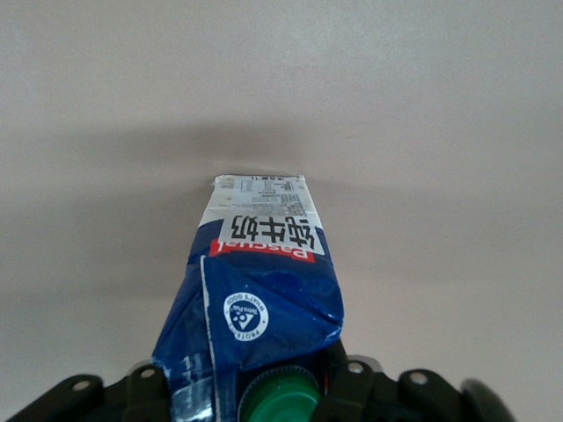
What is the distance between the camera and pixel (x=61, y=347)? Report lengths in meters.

Roughly 0.339 m from the viewpoint.

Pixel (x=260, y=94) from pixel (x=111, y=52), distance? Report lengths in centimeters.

Roughly 11.5 cm.

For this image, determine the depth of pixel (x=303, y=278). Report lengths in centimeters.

It's about 13.3 cm away.

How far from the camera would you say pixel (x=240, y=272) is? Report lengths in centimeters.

Roughly 13.1 cm from the viewpoint.

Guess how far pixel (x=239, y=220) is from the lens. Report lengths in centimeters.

Close to 18.8 cm.

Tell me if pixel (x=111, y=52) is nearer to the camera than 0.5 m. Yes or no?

yes

